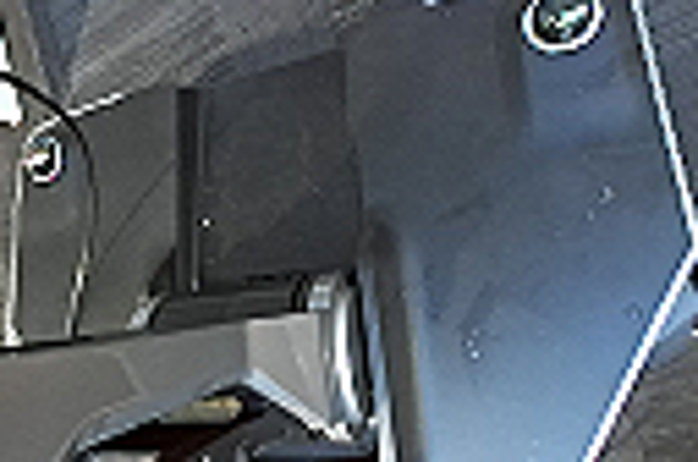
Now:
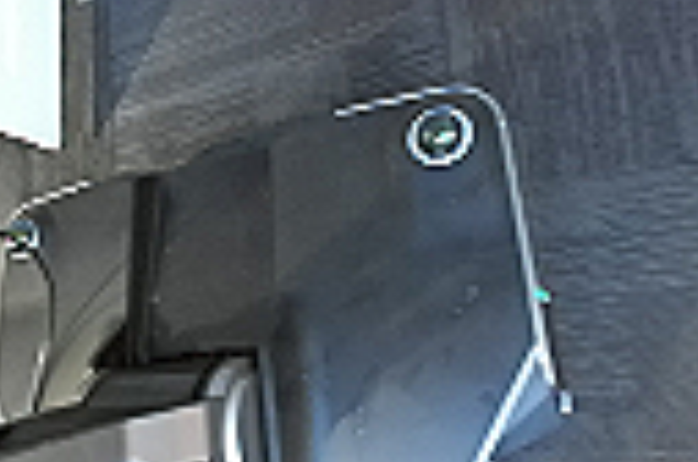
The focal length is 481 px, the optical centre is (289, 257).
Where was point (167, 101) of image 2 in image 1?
[127, 44]
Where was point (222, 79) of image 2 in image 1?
[183, 9]
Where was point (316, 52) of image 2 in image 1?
out of view
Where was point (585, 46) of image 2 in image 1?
out of view
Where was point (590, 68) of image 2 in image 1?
out of view
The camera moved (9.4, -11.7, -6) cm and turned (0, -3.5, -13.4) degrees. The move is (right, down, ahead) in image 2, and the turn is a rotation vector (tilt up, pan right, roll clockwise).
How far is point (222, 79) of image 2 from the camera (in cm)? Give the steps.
In image 1: (183, 9)
Lens distortion: small
Without the rotation = (183, 9) rotated by (0, 3.5, 13.4) degrees = (273, -3)
Shift in y = -3 − 79 = -82 px
Pixels from centre = -3 − 257 = -260 px
Depth = (focal length × move down − pixels from centre × move ahead) ÷ shift = (481 × (-11.7) − (-260) × (-6)) ÷ (-82) = (-5627.7 − 1560) ÷ (-82) = -7187.7 ÷ (-82) = 87.7 cm
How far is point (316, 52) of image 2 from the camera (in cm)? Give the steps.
In image 1: out of view, so can't triangulate
Depth by eye ≈ 79.6 cm
